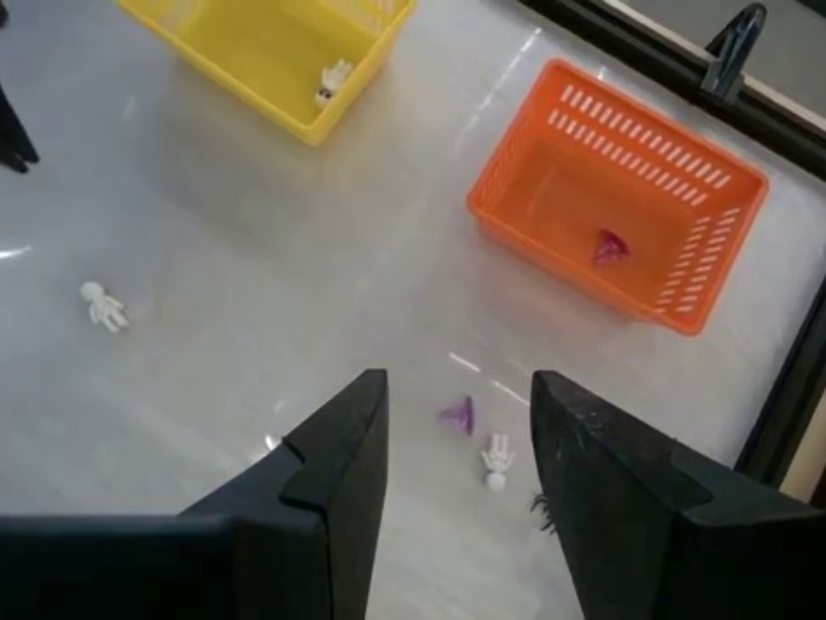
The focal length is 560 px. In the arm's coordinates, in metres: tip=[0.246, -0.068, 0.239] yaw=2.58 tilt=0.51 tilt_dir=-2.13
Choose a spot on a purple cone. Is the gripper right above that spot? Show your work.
Purple cone: pixel (460, 414)
Going straight down, the gripper lands at: (434, 396)
Offset right in the picture ≈ 0.016 m
Offset up in the picture ≈ -0.011 m
Picture right, in the arm's axes = (cos(yaw), sin(yaw)) = (cos(2.58), sin(2.58)) = (-0.846, 0.533)
Picture up, in the arm's axes = (-sin(yaw), cos(yaw)) = (-0.533, -0.846)
Move = offset right × picture right + offset up × picture up = 0.016 × (-0.846, 0.533) + (-0.011) × (-0.533, -0.846) = (-0.008, 0.018) m
Goal = tip + move = (0.246, -0.068) + (-0.008, 0.018) = (0.238, -0.050) m
Distance to move = √((-0.008)² + 0.018²) = 0.01970 m
Lined up (within 0.02 m)? 0.01970 < 0.02, so yes
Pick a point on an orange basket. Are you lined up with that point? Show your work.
Orange basket: pixel (623, 193)
Going straight down, the gripper lands at: (434, 396)
Offset right in the picture ≈ 0.130 m
Offset up in the picture ≈ 0.137 m
Picture right, in the arm's axes = (cos(yaw), sin(yaw)) = (cos(2.58), sin(2.58)) = (-0.846, 0.533)
Picture up, in the arm's axes = (-sin(yaw), cos(yaw)) = (-0.533, -0.846)
Move = offset right × picture right + offset up × picture up = 0.130 × (-0.846, 0.533) + 0.137 × (-0.533, -0.846) = (-0.183, -0.047) m
Goal = tip + move = (0.246, -0.068) + (-0.183, -0.047) = (0.063, -0.115) m
Distance to move = √((-0.183)² + (-0.047)²) = 0.189 m
Lined up (within 0.02 m)? 0.189 ≥ 0.02, so no
